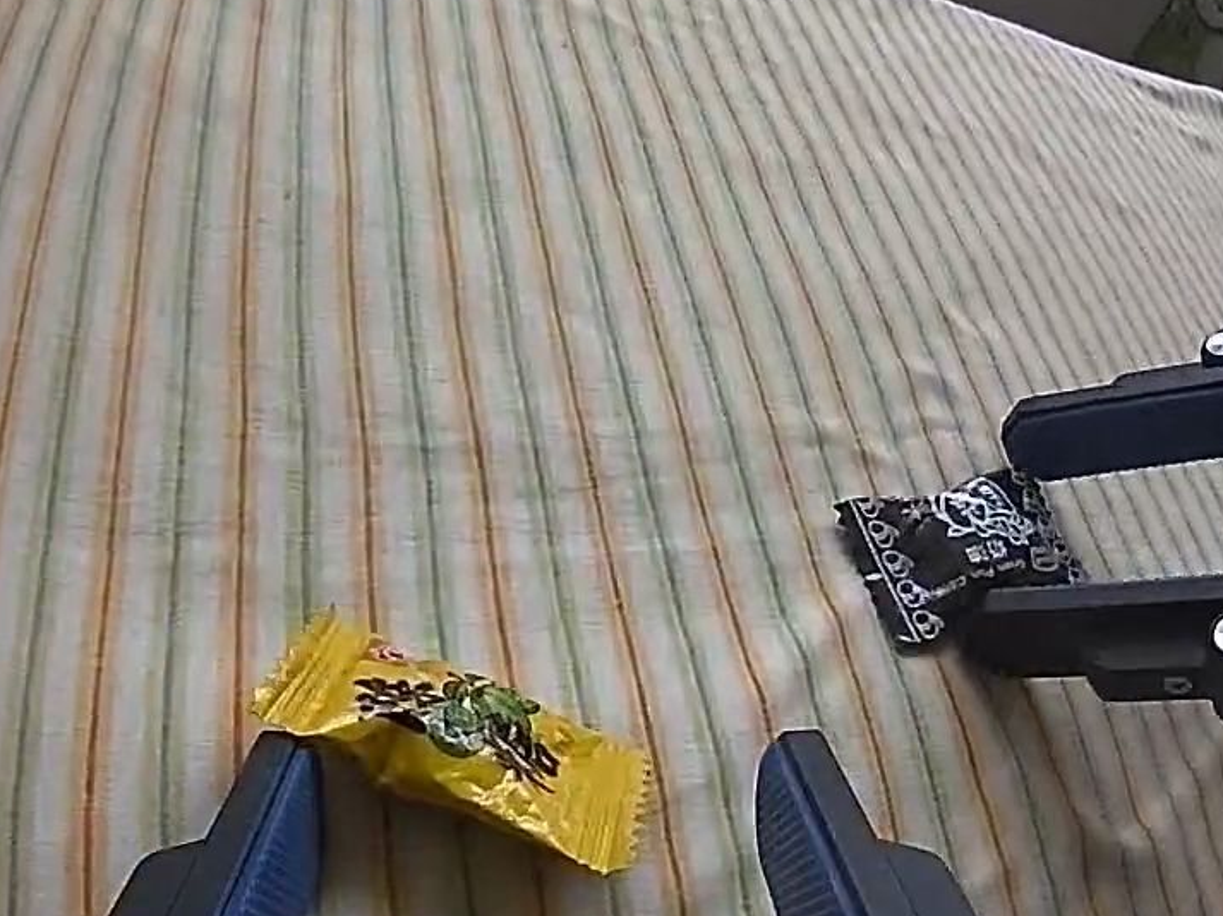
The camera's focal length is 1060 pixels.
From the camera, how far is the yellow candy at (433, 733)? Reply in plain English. Relative to the camera, the yellow candy at (433, 733) sits at a depth of 11.6 cm.
